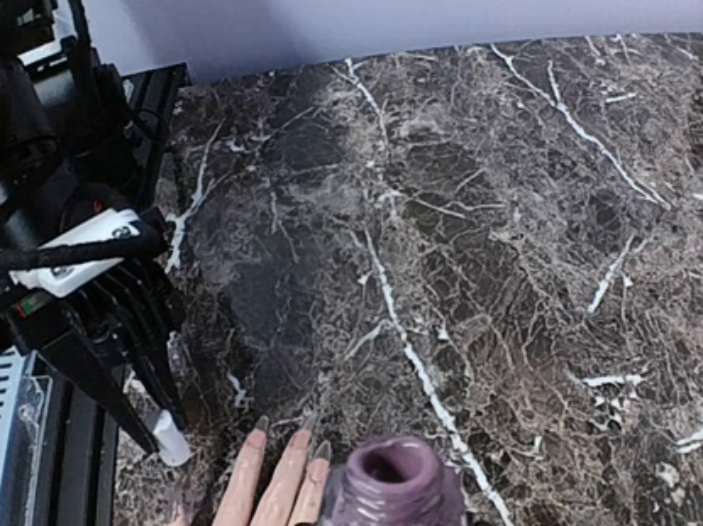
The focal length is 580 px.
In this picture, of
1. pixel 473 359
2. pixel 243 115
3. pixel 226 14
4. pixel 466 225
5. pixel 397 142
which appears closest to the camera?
pixel 473 359

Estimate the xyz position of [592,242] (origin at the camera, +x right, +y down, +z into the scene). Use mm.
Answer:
(179, -15, 407)

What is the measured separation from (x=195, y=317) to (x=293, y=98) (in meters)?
0.268

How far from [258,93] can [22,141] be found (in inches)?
14.80

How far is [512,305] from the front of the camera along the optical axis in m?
0.380

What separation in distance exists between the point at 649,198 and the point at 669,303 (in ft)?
0.352

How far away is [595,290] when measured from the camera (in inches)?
14.93

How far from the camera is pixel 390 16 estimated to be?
0.633m

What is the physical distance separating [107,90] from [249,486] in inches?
11.74

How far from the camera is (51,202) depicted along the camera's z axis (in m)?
0.236

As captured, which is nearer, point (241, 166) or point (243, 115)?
point (241, 166)

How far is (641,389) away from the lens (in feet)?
1.068

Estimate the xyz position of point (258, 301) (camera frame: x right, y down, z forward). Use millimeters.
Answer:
(-66, 27, 405)

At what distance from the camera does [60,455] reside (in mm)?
338

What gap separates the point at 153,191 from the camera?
497mm

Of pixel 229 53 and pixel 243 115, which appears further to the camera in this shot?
pixel 229 53

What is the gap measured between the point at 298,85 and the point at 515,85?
223mm

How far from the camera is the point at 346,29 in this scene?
2.098 feet

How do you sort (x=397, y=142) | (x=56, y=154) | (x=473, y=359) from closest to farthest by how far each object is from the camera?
(x=56, y=154) < (x=473, y=359) < (x=397, y=142)

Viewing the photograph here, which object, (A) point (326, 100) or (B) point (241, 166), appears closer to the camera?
(B) point (241, 166)

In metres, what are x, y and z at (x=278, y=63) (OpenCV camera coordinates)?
(-0.089, -0.237, 0.662)

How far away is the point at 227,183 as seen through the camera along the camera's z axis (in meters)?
0.495

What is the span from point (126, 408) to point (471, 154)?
1.152 ft
